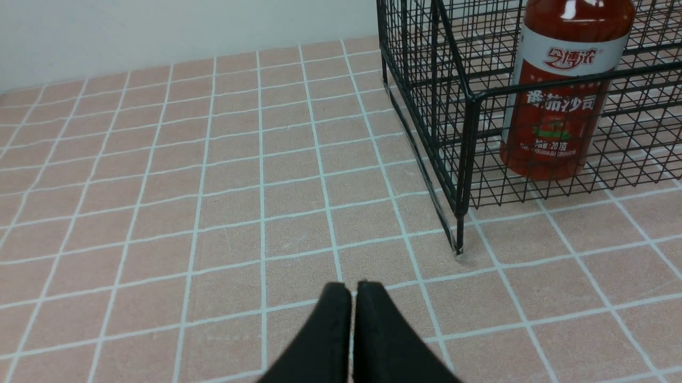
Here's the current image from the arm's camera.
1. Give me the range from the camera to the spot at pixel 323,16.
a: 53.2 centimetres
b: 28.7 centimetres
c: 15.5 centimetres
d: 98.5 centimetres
a
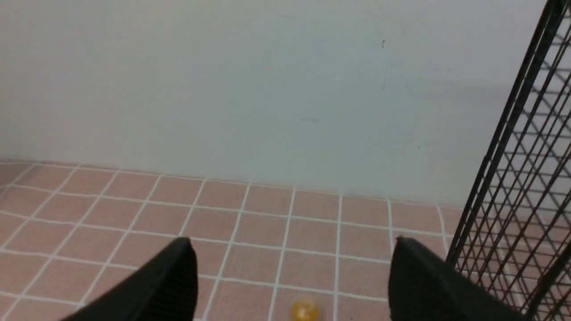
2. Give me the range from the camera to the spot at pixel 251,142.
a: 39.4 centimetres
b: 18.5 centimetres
a
